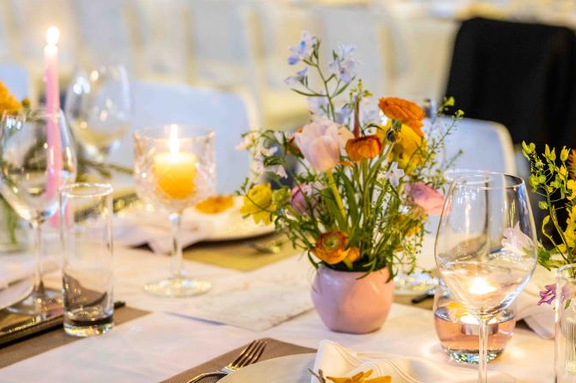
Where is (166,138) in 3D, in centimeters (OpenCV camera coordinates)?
(-17, -8, 173)

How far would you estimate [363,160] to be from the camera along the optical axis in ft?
4.71

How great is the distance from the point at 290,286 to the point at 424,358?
1.14ft

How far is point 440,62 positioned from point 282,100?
2.40 feet

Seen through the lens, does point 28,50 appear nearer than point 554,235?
No

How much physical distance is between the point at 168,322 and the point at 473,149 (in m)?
1.00

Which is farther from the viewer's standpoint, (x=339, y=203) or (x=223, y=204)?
(x=223, y=204)

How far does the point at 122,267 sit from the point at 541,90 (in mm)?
2008

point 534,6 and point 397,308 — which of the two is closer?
point 397,308

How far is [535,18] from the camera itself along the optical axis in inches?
188

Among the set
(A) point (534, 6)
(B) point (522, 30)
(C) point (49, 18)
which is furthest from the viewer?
(C) point (49, 18)

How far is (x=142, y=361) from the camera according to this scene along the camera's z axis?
1450 millimetres

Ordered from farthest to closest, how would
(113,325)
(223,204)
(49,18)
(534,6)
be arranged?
1. (49,18)
2. (534,6)
3. (223,204)
4. (113,325)

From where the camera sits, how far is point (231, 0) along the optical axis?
17.6ft

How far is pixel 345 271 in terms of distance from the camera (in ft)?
4.94

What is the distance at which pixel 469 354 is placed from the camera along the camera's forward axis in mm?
1436

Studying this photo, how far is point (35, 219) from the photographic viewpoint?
1.70 metres

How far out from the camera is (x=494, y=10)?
4989 mm

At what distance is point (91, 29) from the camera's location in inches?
234

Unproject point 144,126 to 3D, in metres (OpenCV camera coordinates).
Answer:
(-0.34, -0.15, 2.84)

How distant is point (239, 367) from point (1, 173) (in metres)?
0.48

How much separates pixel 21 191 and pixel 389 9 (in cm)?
347

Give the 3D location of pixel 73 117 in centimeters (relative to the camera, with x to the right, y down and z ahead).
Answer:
(-42, -15, 237)
